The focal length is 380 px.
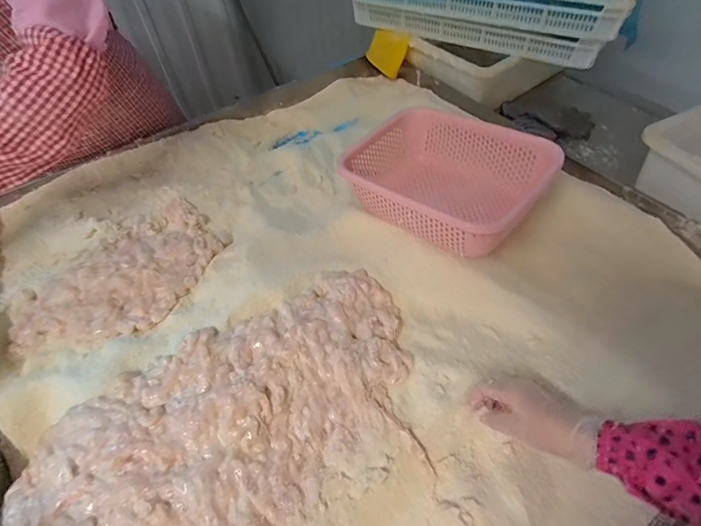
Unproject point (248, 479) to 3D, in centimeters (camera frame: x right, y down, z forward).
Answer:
(-11.6, 24.7, 43.8)

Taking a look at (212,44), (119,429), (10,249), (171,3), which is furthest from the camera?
(212,44)

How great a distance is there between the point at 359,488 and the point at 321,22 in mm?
2336

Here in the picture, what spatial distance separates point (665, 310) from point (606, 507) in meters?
0.351

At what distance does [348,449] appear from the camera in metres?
0.466

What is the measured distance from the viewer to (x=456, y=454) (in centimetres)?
47.7

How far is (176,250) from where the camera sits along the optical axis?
65.9 centimetres

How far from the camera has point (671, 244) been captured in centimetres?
67.0

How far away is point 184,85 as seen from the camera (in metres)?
1.515

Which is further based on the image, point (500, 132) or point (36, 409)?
point (500, 132)

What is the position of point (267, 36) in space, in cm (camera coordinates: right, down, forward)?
(-46.3, -125.7, 213.8)

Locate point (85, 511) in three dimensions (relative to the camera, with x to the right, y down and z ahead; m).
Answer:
(-0.283, 0.266, 0.412)

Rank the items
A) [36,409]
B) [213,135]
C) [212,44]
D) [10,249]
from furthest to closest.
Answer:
1. [212,44]
2. [213,135]
3. [10,249]
4. [36,409]

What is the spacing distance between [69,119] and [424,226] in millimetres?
554

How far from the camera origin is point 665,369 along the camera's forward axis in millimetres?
556

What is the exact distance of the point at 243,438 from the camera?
1.503ft

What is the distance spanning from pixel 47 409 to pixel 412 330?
51.1 centimetres

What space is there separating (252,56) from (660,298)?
1740mm

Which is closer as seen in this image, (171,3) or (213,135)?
(213,135)

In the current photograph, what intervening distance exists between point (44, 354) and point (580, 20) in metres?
1.098

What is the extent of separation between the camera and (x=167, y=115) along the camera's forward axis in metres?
0.906

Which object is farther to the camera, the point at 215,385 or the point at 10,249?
the point at 10,249

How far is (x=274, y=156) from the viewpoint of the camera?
0.898 metres
